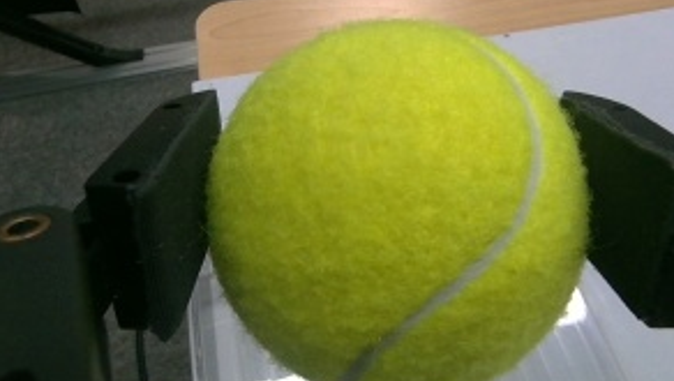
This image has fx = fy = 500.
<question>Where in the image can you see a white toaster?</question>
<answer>I can't answer that: there isn't a white toaster in the photo.</answer>
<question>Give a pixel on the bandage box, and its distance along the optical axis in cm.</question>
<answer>This image doesn't seem to have a bandage box in it.</answer>
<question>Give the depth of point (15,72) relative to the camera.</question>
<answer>Depth: 127.8cm.</answer>
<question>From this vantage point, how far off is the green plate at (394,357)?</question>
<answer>I don't see any green plate in this image.</answer>
